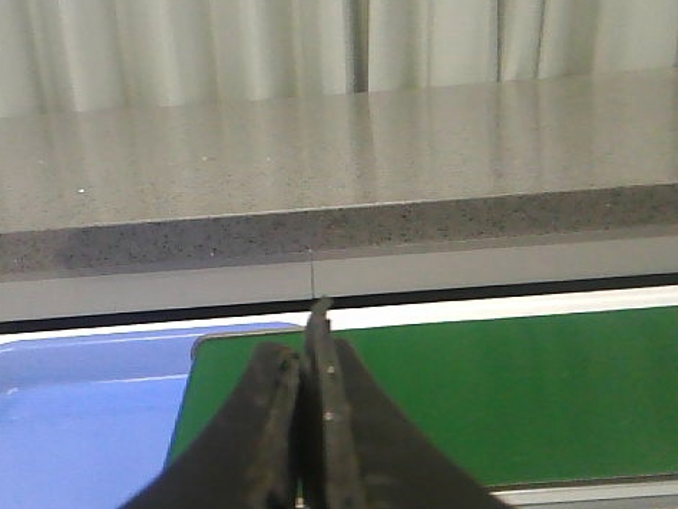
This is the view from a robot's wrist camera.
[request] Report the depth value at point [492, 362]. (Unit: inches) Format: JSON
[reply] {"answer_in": 16}
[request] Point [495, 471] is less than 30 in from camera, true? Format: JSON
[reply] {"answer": true}
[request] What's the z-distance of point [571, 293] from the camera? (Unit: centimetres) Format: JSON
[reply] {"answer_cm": 65}
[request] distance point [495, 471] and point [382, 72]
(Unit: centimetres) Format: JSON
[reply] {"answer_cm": 98}
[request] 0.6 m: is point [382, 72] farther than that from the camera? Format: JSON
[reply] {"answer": true}
